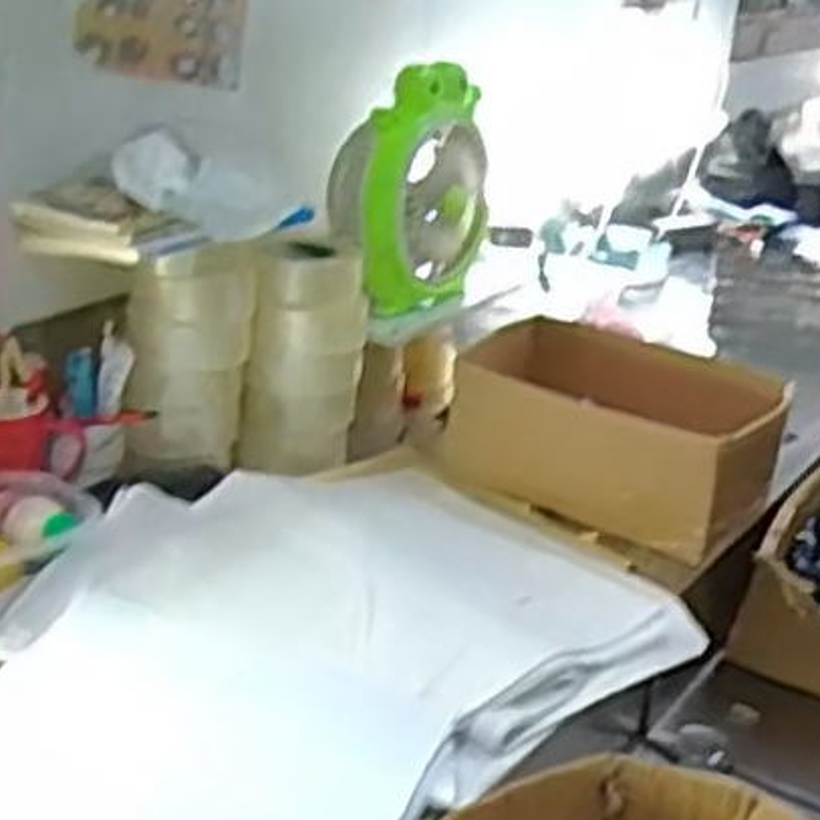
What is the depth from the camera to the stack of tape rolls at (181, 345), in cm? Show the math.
Edge pixels: (193, 249), (188, 468)
Real span parallel to the image plane ≈ 21.6 cm
Span in pixels = sqrt((193 - 188)^2 + (468 - 249)^2) = 219 px
Focal length ≈ 1330 px
Distance from the camera = focal length * real span / span in pixels = 1330 * 21.6 / 219 = 131.2 cm
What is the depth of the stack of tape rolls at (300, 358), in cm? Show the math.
Edge pixels: (318, 255), (288, 474)
Real span parallel to the image plane ≈ 23.0 cm
Span in pixels = sqrt((318 - 288)^2 + (474 - 255)^2) = 221 px
Distance from the camera = focal length * real span / span in pixels = 1330 * 23.0 / 221 = 138.4 cm
